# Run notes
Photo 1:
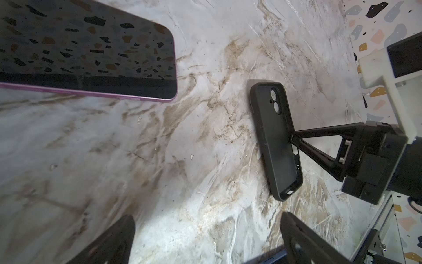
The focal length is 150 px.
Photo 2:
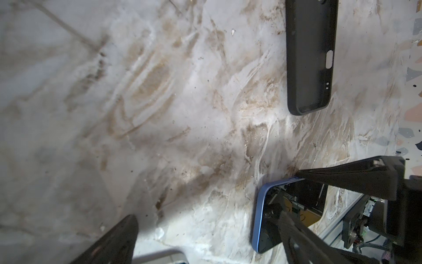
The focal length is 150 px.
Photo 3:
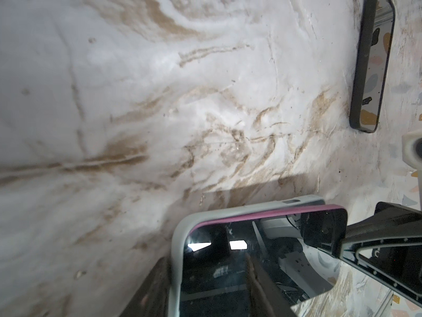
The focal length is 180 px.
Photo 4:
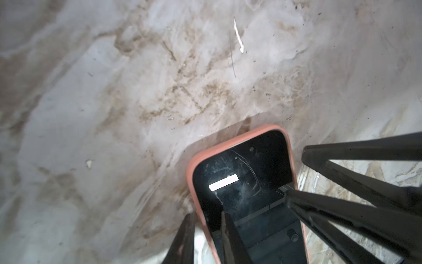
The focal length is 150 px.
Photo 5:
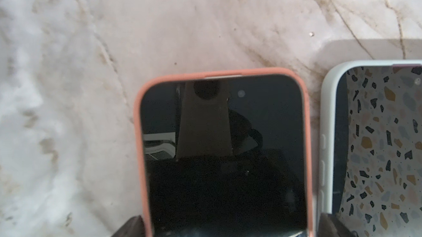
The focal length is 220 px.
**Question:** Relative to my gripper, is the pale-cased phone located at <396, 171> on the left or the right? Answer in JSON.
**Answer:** {"value": "right"}

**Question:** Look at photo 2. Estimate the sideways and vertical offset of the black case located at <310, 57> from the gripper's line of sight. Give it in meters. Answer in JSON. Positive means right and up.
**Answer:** {"right_m": 0.119, "up_m": 0.089}

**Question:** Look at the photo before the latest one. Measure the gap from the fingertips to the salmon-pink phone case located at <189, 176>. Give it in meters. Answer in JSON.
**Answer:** {"value_m": 0.033}

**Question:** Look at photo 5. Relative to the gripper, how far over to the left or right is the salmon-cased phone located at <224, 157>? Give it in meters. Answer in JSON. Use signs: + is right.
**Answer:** {"right_m": -0.003}

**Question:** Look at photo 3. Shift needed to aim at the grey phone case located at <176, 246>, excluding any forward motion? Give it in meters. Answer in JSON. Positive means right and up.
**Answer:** {"right_m": -0.016, "up_m": 0.012}

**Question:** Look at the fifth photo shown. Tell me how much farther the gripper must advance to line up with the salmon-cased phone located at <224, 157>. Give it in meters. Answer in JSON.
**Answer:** {"value_m": 0.012}

